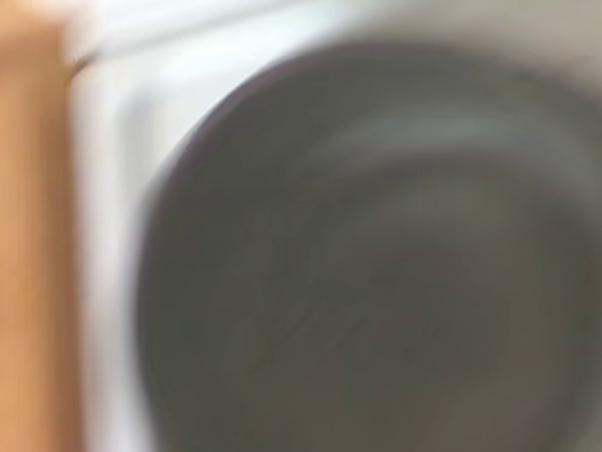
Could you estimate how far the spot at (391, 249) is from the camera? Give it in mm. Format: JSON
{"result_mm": 478}

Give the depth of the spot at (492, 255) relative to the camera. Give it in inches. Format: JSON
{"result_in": 18}

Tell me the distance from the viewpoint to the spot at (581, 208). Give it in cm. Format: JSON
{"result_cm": 45}

